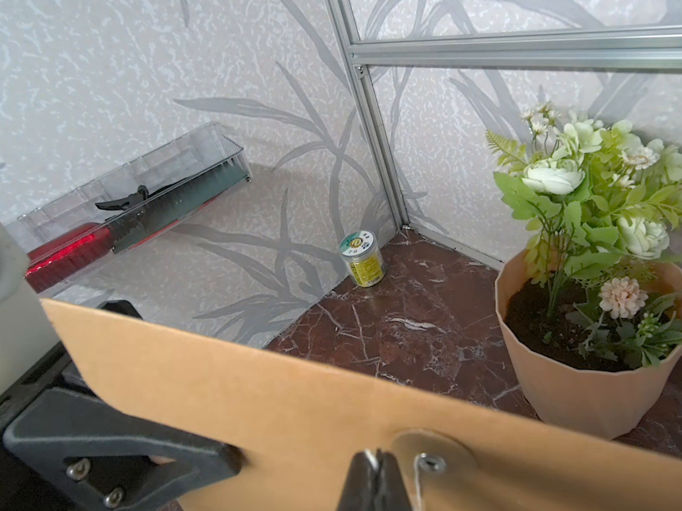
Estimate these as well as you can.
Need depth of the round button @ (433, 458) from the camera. 0.100 m
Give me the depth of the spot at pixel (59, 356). 0.179 m
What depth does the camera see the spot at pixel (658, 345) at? 0.343 m
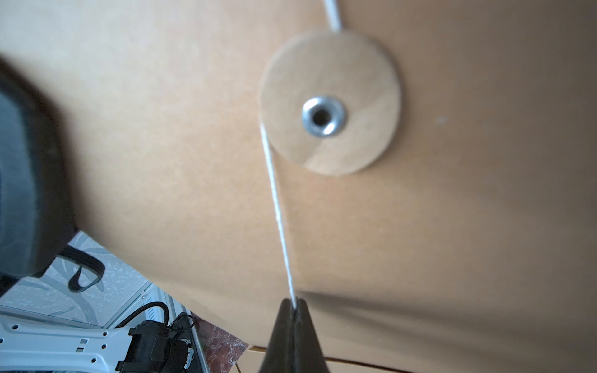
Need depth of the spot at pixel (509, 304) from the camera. 0.063 m
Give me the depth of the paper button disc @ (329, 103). 0.038 m
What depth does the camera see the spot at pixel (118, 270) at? 0.636 m
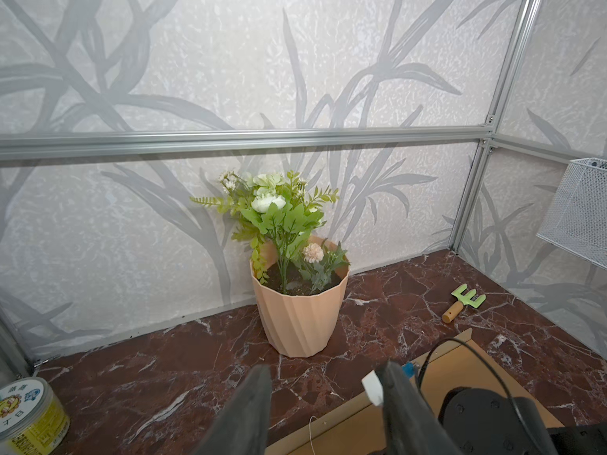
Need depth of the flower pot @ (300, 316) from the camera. 0.474 m
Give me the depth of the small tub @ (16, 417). 0.396 m
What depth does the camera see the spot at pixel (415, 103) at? 0.670 m
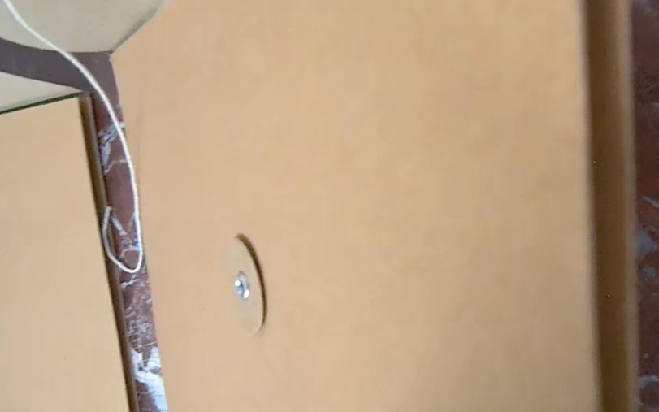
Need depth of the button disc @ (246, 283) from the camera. 0.158 m
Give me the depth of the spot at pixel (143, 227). 0.254 m
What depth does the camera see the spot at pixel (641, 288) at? 0.136 m
